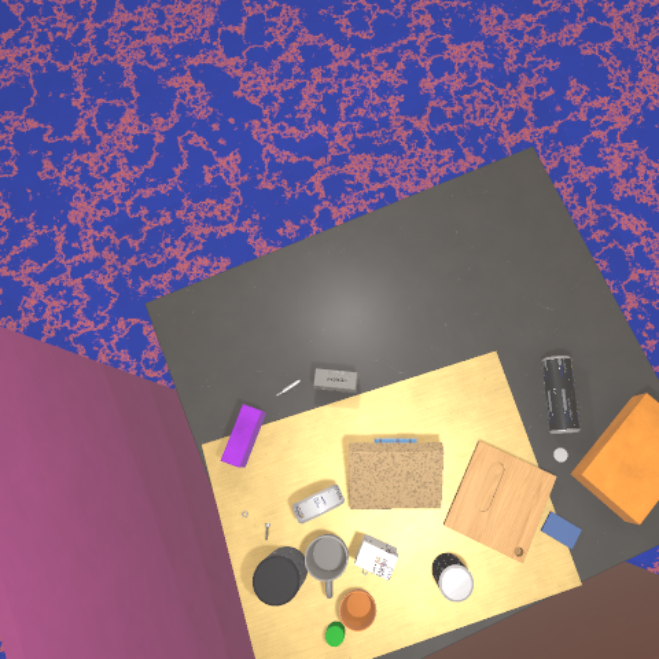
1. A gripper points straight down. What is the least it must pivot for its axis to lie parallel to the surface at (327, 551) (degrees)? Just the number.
90
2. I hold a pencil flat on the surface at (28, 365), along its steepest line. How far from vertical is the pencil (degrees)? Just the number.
0
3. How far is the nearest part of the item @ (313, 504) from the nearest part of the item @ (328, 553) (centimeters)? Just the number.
3.0
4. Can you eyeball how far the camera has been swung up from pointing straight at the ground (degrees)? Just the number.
13
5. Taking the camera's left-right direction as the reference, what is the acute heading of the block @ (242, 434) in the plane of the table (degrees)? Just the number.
70
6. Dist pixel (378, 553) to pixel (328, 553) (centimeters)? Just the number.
13.3
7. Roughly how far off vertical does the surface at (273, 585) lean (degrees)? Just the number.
90
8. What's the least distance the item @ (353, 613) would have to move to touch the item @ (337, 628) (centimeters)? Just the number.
1.2
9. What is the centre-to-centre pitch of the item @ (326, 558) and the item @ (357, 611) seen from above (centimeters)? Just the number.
9.7
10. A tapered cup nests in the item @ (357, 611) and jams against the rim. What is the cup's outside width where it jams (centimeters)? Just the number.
5.7
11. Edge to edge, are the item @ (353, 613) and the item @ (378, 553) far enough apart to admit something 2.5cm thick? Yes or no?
yes
